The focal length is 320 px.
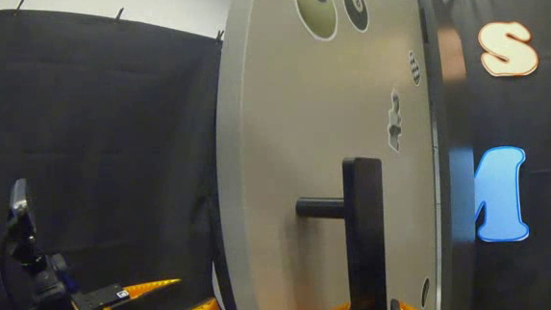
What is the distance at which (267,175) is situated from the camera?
0.403ft

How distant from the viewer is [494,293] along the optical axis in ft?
2.007

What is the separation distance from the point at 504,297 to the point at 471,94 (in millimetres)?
691

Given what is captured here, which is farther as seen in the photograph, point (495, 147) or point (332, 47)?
point (495, 147)

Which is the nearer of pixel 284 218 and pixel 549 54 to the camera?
pixel 284 218

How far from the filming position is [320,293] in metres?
0.136

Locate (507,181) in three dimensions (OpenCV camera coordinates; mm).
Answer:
(607, 73, 640)

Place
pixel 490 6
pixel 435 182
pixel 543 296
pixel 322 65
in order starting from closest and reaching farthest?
pixel 322 65, pixel 435 182, pixel 543 296, pixel 490 6

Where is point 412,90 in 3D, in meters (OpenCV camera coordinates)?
(0.138, -0.079, 0.290)

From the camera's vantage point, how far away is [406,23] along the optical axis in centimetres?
31.0

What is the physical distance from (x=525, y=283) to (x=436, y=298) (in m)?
0.545

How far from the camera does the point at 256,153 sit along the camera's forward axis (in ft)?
0.392

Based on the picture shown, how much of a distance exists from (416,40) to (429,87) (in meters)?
0.072

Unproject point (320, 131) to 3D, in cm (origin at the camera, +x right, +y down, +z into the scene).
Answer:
(2.3, -1.4, 15.4)

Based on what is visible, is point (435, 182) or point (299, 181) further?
point (435, 182)

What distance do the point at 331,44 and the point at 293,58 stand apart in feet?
0.139

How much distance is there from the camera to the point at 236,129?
0.115 meters

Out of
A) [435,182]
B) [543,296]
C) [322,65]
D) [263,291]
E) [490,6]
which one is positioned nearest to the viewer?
[263,291]

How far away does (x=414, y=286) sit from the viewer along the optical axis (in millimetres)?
248

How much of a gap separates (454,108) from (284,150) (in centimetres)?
37.7

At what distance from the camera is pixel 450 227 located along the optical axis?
32.0cm

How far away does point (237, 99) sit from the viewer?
0.383 ft

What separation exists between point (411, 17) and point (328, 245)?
0.341m
